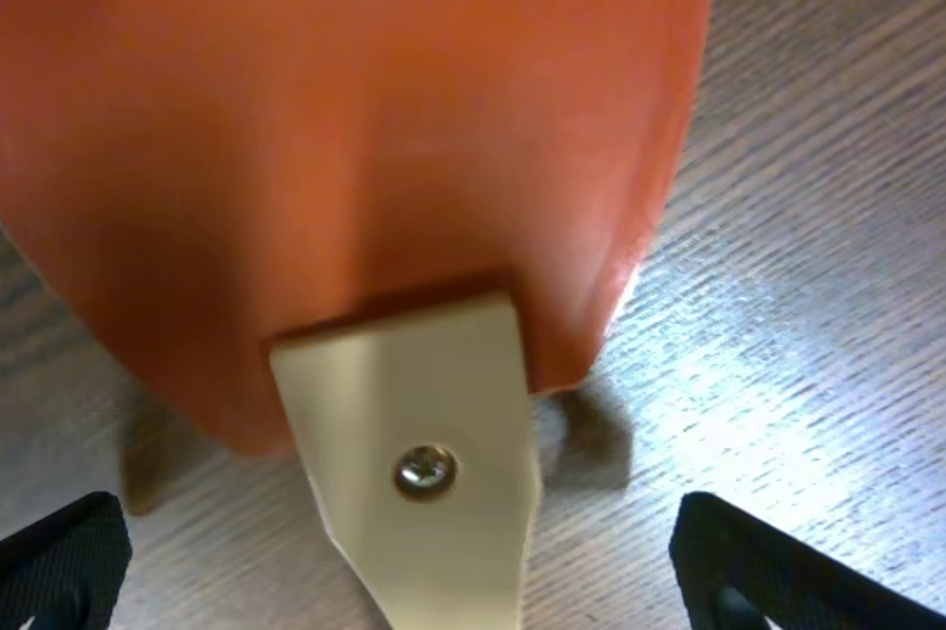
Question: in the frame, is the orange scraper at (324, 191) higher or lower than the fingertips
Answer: higher

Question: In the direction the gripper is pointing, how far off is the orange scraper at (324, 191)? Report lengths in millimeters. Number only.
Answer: 6

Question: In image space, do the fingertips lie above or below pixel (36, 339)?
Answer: below

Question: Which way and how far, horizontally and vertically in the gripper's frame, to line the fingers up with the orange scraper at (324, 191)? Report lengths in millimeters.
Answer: 9 to the left / 54 up

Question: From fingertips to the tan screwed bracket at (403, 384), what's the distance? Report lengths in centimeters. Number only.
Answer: 3.0

